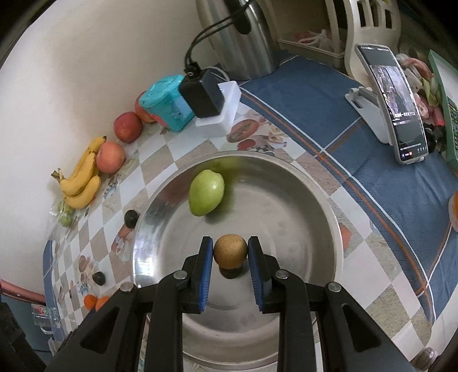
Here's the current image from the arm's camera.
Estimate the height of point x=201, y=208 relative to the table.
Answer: It's 23 millimetres up.
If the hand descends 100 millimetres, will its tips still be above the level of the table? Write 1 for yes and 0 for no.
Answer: 0
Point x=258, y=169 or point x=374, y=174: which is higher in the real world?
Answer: Point x=258, y=169 is higher.
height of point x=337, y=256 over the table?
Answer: It's 32 millimetres up.
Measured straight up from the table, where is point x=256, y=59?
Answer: It's 35 millimetres up.
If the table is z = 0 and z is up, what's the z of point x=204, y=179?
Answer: Its height is 34 millimetres.
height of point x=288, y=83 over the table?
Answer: Its height is 0 millimetres.
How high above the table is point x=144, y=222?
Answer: It's 28 millimetres up.
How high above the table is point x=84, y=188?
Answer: Its height is 32 millimetres.
